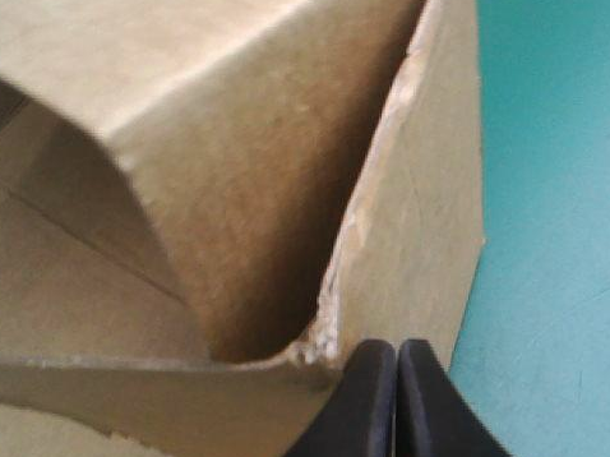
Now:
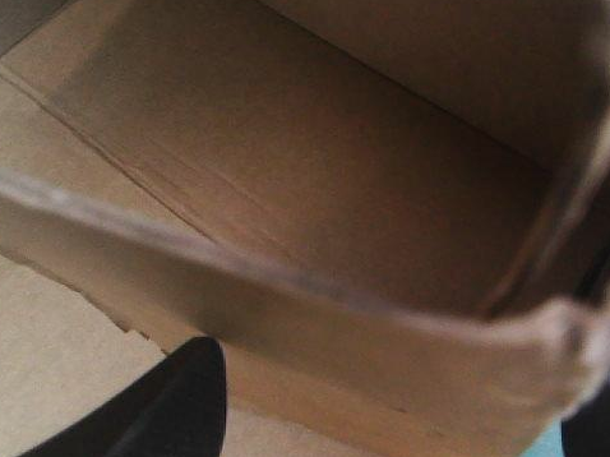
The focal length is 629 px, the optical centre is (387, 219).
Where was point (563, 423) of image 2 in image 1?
on the gripper
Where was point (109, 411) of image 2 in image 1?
on the gripper
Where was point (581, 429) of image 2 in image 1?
on the gripper
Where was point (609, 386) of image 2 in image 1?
on the gripper
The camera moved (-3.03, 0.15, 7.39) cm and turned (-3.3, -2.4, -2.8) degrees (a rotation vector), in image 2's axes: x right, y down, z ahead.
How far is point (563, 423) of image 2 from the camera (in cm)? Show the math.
Match in image 1: it moves with the camera, so can't triangulate
Depth by eye ≈ 12.1 cm
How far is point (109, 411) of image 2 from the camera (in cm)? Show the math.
Match in image 1: it moves with the camera, so can't triangulate
Depth by eye ≈ 9.0 cm
